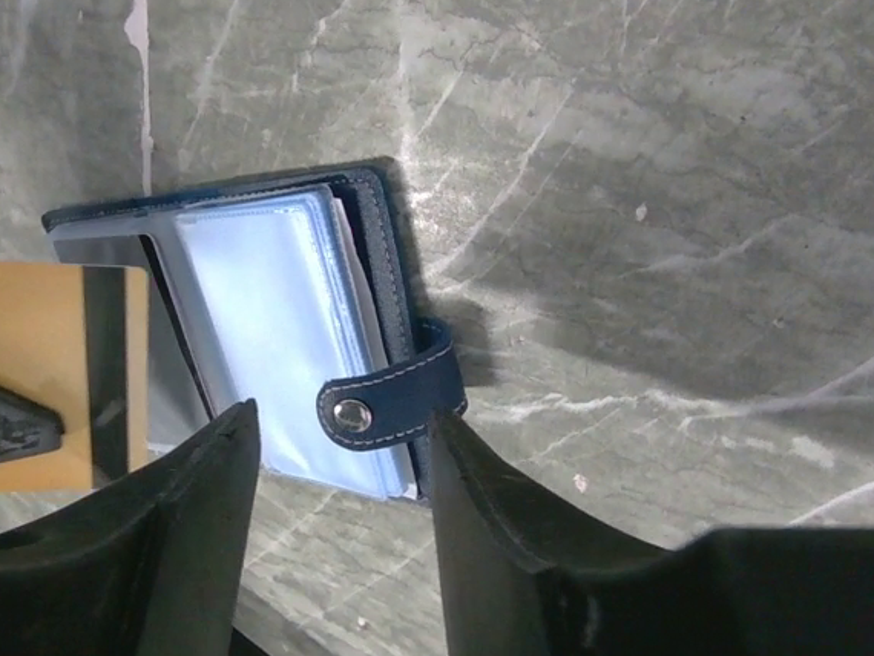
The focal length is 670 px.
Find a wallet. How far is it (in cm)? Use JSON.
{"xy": [289, 327], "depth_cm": 19.6}
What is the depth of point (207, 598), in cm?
10.5
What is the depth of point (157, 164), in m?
0.214
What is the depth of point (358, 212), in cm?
16.9
